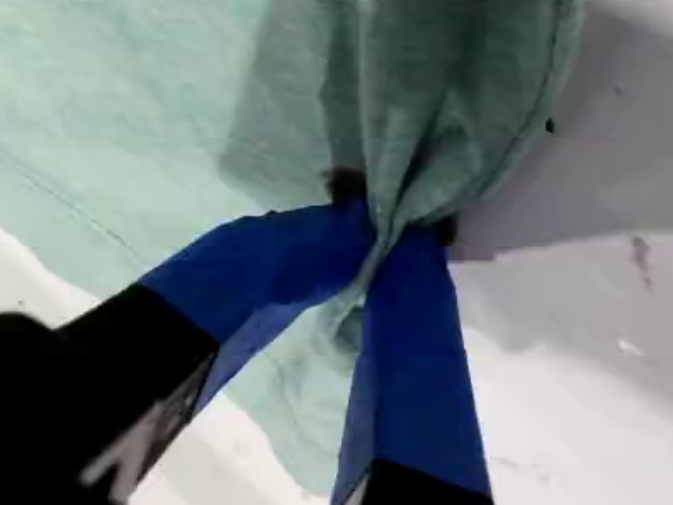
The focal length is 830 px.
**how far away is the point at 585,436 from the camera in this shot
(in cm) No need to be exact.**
About 16 centimetres.

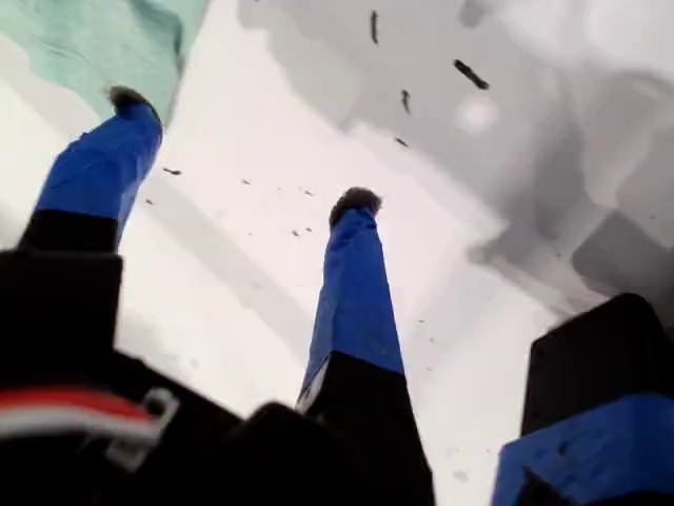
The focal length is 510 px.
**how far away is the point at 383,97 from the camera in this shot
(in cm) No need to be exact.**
About 20 centimetres.

